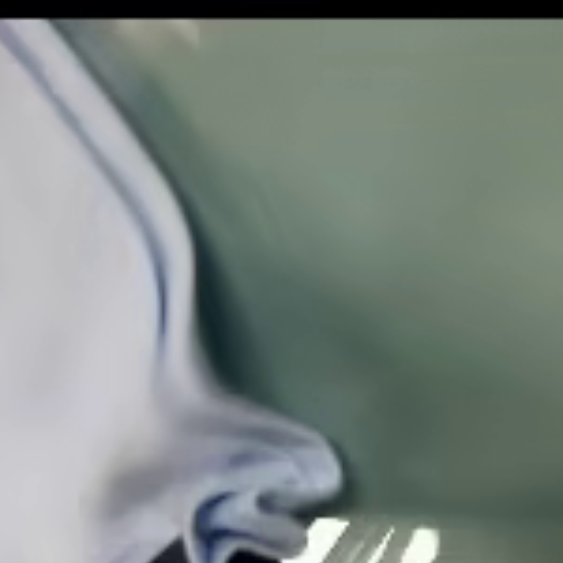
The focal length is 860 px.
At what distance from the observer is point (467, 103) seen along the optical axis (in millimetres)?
125

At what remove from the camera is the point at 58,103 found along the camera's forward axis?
0.162m

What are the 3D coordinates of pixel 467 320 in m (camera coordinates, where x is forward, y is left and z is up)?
(0.139, -0.029, -0.006)

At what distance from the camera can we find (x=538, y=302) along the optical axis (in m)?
0.132

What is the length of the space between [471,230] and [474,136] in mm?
14

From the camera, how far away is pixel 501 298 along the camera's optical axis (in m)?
0.135

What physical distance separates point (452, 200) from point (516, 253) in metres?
0.012

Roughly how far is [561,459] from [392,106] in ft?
0.206

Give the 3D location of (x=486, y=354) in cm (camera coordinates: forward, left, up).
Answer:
(14.0, -3.2, -1.2)

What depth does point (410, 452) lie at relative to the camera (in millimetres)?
156

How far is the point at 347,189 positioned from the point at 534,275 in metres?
0.031

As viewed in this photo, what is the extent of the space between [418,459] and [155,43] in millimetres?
85

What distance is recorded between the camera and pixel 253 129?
0.143 metres

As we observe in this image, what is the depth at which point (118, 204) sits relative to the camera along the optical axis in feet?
0.533

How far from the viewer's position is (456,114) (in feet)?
0.414

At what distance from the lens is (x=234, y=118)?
14.3 centimetres

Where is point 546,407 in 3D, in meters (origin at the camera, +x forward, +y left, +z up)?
(0.139, -0.042, -0.020)

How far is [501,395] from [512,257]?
25 mm
